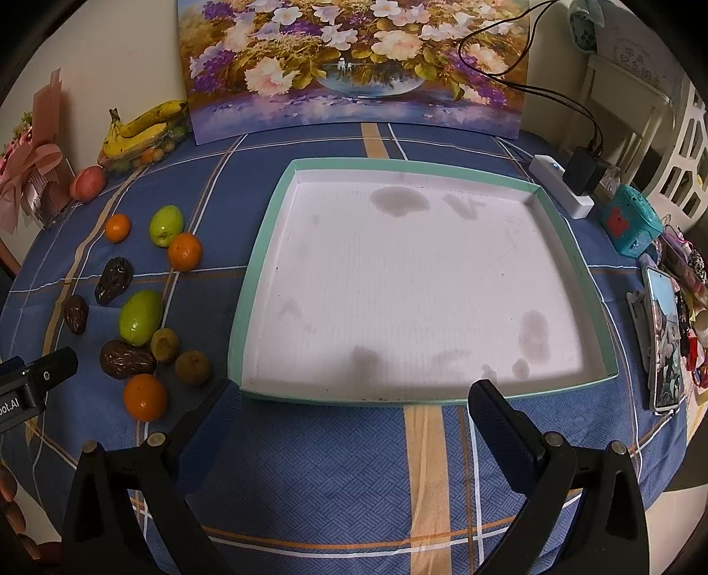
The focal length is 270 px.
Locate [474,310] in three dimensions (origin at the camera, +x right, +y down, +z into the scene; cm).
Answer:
(9.4, 0.5, 19.7)

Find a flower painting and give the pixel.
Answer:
[354, 66]

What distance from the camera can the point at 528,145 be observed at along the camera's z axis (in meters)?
0.376

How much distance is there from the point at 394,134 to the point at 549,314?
319 millimetres

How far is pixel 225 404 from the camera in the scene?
0.086 metres

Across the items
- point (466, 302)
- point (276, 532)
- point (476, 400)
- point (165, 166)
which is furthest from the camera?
point (165, 166)

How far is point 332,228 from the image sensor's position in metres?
0.238

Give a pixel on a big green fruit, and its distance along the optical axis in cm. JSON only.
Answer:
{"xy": [140, 316], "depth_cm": 16.8}

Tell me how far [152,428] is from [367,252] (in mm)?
226

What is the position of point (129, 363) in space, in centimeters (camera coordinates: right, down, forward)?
(-17.3, 4.6, 15.5)

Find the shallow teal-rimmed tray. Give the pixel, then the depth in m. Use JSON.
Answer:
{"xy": [265, 247], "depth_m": 0.201}

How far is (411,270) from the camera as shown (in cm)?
21.5

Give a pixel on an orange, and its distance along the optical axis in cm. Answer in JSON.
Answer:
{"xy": [145, 396], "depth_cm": 13.9}

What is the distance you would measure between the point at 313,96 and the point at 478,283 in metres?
0.370

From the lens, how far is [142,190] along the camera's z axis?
30.1 cm

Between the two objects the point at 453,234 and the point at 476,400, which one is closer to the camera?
the point at 476,400

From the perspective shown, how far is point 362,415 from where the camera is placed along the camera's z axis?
0.163m

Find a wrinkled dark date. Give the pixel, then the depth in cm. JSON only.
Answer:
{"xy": [127, 359], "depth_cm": 15.4}

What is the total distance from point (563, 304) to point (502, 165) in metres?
0.237

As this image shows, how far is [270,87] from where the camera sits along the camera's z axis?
31.1cm

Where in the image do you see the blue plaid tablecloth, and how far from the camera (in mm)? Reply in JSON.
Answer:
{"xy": [336, 464], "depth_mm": 146}

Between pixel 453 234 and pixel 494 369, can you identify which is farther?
pixel 453 234

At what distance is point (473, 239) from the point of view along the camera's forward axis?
0.768 ft
